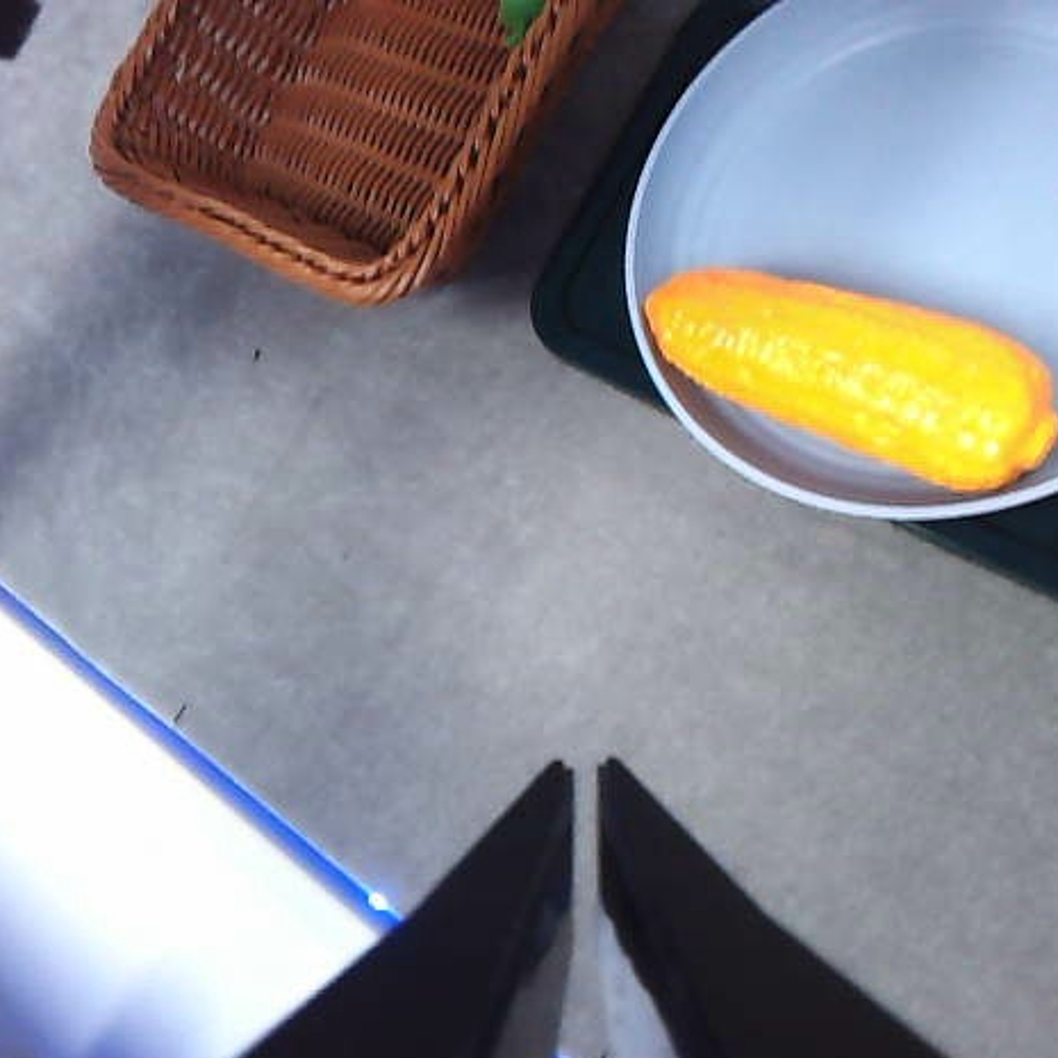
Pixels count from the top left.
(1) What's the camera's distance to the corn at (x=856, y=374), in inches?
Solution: Somewhere near 12.1 inches.
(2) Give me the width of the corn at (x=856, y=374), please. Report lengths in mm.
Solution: Roughly 45 millimetres.
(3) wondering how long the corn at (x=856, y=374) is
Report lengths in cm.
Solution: Roughly 13.5 centimetres.
